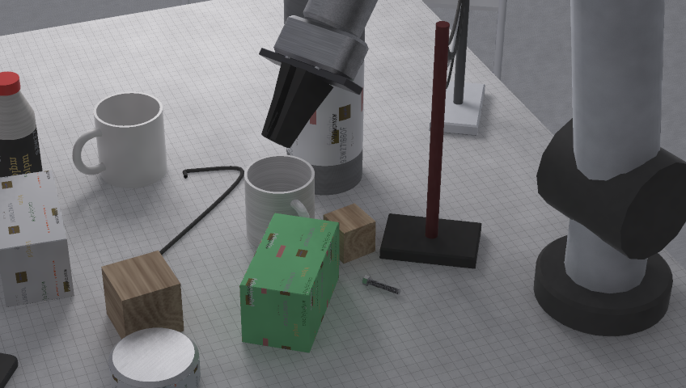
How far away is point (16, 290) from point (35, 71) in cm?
48.8

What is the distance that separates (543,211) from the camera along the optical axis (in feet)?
5.168

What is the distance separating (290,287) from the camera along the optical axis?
4.405 ft

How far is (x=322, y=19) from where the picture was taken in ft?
3.431

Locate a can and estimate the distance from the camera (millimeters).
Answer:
(154,360), 1310 millimeters

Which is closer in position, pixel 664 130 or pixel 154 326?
pixel 154 326

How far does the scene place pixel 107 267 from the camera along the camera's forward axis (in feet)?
4.550

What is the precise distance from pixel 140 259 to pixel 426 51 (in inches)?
24.83

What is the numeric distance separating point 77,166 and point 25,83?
272mm

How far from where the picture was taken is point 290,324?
135.8cm

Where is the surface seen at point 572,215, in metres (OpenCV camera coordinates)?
(0.224, 0.021, 1.367)

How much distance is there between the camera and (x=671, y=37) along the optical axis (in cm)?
321.5

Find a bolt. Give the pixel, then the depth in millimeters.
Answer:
(381, 285), 1452 millimeters

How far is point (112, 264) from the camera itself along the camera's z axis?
139.0cm

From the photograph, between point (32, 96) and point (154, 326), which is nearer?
point (154, 326)

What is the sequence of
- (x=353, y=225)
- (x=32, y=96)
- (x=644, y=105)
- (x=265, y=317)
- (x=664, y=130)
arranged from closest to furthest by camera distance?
1. (x=644, y=105)
2. (x=265, y=317)
3. (x=353, y=225)
4. (x=32, y=96)
5. (x=664, y=130)

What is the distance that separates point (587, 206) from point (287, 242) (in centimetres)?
29.9

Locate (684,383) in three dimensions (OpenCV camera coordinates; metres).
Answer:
(0.327, 0.182, 1.341)

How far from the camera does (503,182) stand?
162.3 cm
